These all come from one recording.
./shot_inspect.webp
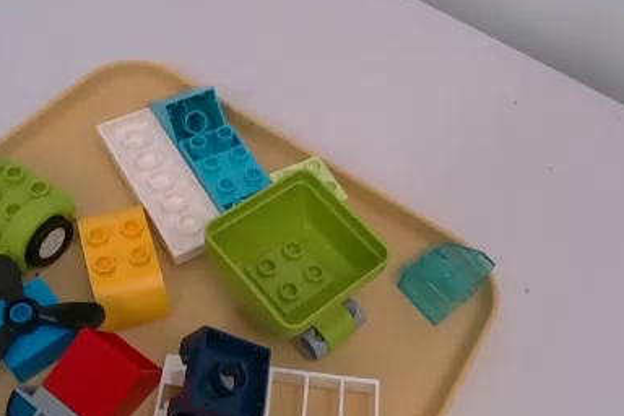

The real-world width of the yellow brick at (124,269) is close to 3.3 centimetres.
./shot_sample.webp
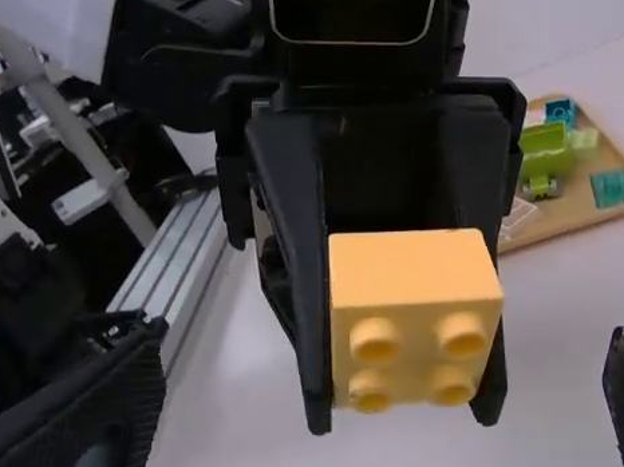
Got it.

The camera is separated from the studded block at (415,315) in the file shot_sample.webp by 9.6 centimetres.
